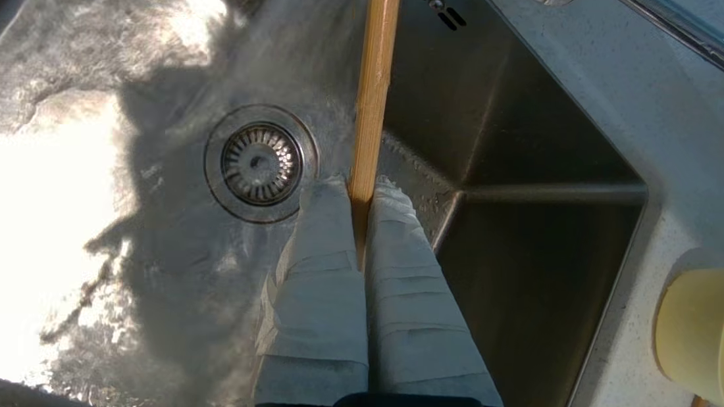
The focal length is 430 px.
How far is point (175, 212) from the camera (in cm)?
38.5
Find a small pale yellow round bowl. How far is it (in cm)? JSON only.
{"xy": [694, 335], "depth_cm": 32.1}
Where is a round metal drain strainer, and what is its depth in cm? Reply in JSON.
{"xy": [260, 162], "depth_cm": 41.9}
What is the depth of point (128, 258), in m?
0.369
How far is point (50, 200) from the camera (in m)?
0.340
